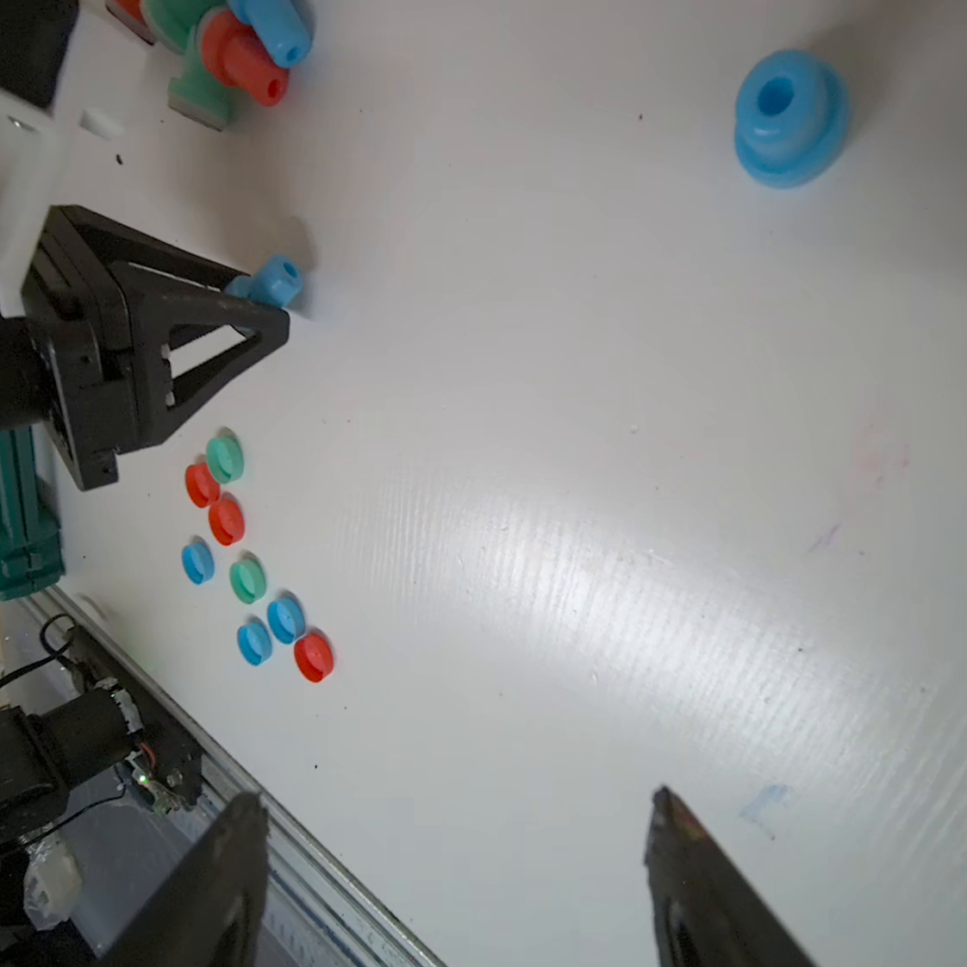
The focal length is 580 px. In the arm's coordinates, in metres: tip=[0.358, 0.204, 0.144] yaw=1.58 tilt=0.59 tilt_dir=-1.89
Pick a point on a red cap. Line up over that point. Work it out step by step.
Red cap: at (238, 64)
Where the gripper would land: (665, 563)
Gap right in the picture ≈ -0.182 m
Gap up in the picture ≈ 0.170 m
Picture right, in the arm's axes = (cos(yaw), sin(yaw)) = (cos(1.58), sin(1.58)) = (-0.009, 1.000)
Picture up, in the arm's axes = (-sin(yaw), cos(yaw)) = (-1.000, -0.009)
Move = gap right × picture right + gap up × picture up = -0.182 × (-0.009, 1.000) + 0.170 × (-1.000, -0.009) = (-0.168, -0.184) m
Target = tip + move = (0.358, 0.204) + (-0.168, -0.184) = (0.190, 0.020) m
Distance to move = √((-0.168)² + (-0.184)²) = 0.249 m
Lined up to begin with (within 0.02 m)? 0.249 ≥ 0.02, so no
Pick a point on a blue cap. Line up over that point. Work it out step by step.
Blue cap: at (290, 627)
Where the gripper would land: (665, 563)
Gap right in the picture ≈ -0.203 m
Gap up in the picture ≈ -0.083 m
Picture right, in the arm's axes = (cos(yaw), sin(yaw)) = (cos(1.58), sin(1.58)) = (-0.009, 1.000)
Picture up, in the arm's axes = (-sin(yaw), cos(yaw)) = (-1.000, -0.009)
Move = gap right × picture right + gap up × picture up = -0.203 × (-0.009, 1.000) + (-0.083) × (-1.000, -0.009) = (0.085, -0.202) m
Target = tip + move = (0.358, 0.204) + (0.085, -0.202) = (0.443, 0.002) m
Distance to move = √(0.085² + (-0.202)²) = 0.219 m
Lined up to begin with (within 0.02 m)? 0.219 ≥ 0.02, so no
